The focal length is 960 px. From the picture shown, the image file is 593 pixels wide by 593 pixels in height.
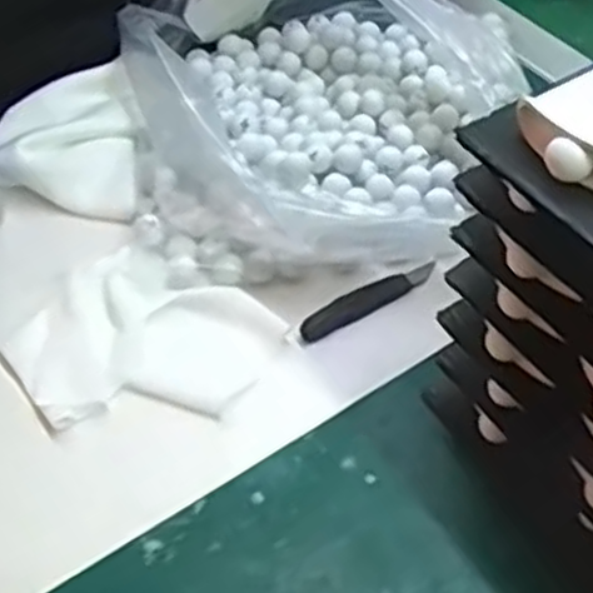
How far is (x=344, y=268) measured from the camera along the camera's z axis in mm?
501

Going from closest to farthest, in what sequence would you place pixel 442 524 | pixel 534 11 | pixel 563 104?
pixel 563 104, pixel 442 524, pixel 534 11

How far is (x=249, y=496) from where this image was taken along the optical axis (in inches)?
16.89

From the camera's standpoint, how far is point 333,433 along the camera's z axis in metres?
0.450

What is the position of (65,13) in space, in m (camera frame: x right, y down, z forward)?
(-0.136, -0.167, 0.566)

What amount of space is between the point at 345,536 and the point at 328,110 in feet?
0.852

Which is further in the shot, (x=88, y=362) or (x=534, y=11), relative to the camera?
(x=534, y=11)

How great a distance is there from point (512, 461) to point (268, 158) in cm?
20.9

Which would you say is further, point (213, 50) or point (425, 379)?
point (213, 50)

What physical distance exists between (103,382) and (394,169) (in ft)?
0.635

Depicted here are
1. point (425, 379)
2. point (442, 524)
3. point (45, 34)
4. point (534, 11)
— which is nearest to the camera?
point (442, 524)

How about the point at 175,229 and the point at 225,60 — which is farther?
the point at 225,60

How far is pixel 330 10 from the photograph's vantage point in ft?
2.033

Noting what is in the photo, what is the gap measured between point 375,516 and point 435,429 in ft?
0.171

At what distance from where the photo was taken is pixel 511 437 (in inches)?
16.79

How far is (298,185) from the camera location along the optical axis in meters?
0.498

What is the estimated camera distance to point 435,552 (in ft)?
1.343

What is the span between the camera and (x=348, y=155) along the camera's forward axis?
1.721 ft

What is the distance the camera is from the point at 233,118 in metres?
0.556

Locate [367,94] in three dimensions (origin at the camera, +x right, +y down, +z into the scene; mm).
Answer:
(42, -121, 564)

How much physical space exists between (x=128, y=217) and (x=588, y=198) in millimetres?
293

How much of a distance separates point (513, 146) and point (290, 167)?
0.663ft

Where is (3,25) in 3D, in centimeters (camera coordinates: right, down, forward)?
(-16.8, -15.6, 55.7)
